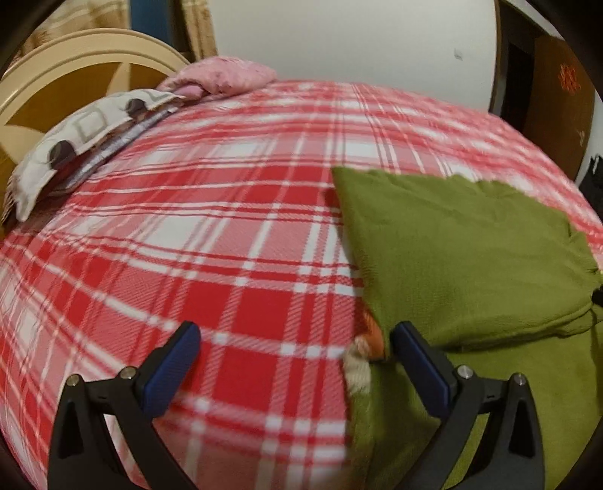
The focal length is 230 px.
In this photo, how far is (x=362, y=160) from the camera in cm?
23.8

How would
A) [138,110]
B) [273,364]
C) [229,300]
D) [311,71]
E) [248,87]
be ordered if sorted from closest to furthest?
1. [273,364]
2. [229,300]
3. [138,110]
4. [248,87]
5. [311,71]

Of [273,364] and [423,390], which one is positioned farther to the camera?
[273,364]

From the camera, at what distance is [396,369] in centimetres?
9.3

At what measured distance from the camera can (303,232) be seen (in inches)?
6.57

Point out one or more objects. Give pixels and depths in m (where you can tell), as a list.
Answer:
- cream headboard (75, 64)
- dark wooden door (558, 94)
- pink pillow (222, 77): 0.590 m
- bedspread (189, 245): 0.163 m
- sweater (464, 256): 0.127 m
- patterned pillow (75, 147)

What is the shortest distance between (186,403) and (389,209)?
180 millimetres

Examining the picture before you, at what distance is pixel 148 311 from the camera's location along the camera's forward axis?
125mm

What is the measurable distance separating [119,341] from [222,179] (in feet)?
0.60

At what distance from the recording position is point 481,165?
0.26 metres

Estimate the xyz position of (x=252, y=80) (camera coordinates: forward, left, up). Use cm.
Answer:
(67.3, 15.9, 66.4)

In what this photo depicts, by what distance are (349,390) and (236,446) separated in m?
0.06

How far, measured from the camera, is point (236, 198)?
20.1cm

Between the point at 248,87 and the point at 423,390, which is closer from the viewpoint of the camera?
the point at 423,390

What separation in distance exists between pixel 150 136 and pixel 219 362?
51.8 cm

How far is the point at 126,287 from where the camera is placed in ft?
0.45

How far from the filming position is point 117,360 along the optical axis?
0.10 metres

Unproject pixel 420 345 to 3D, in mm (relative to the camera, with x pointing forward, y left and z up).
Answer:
(80, -52, -37)
